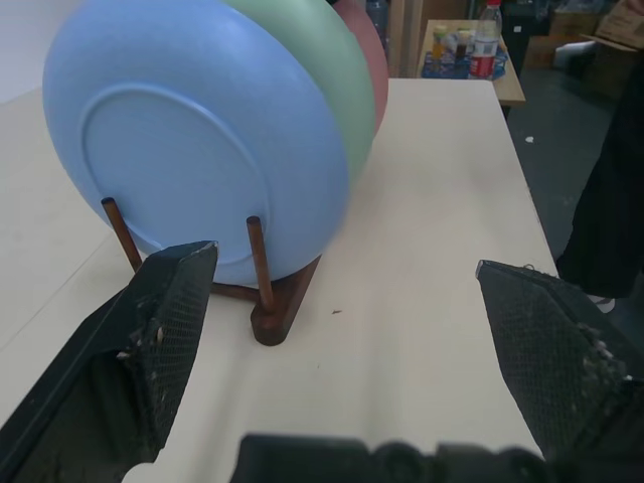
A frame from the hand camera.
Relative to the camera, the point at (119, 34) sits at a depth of 15.6 cm.
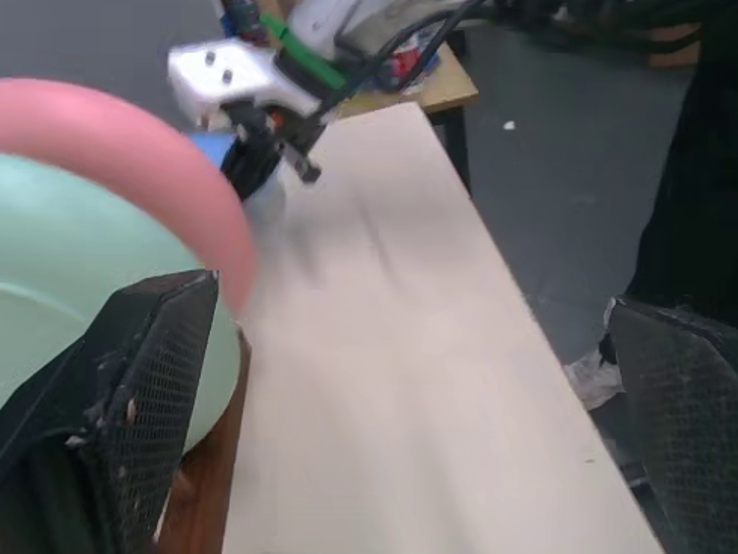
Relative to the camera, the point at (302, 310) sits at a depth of 40.8 cm.
